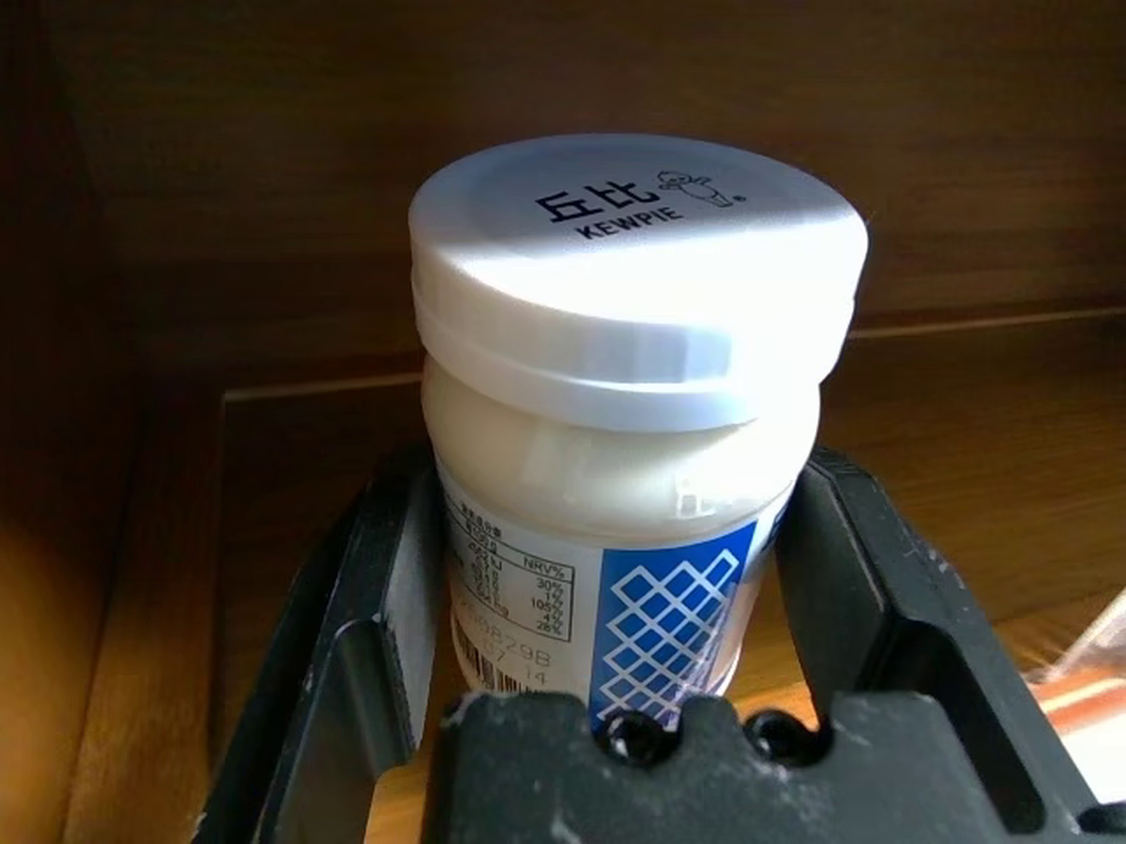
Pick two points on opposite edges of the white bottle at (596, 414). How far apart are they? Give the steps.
True size ≈ 4.3 cm
Opposite edges: (425, 364), (797, 474)
Apparent size = √((797 - 425)² + (474 - 364)²) = 388 px
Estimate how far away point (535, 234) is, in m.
0.072
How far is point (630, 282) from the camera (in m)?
0.065
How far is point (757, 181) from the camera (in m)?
0.087
